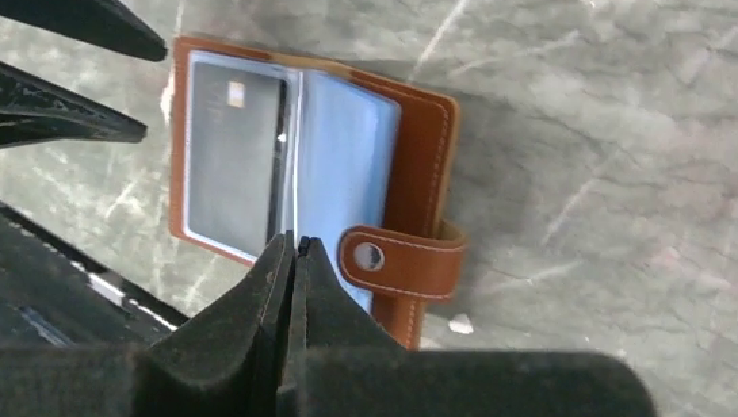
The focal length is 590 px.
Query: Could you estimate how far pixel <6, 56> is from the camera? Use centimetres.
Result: 34.0
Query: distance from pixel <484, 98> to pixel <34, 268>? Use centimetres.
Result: 32.2
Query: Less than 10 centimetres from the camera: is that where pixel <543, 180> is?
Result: no
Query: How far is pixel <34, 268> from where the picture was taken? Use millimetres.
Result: 379
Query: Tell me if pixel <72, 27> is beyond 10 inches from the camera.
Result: no
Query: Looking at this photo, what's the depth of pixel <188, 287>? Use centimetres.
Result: 31.7
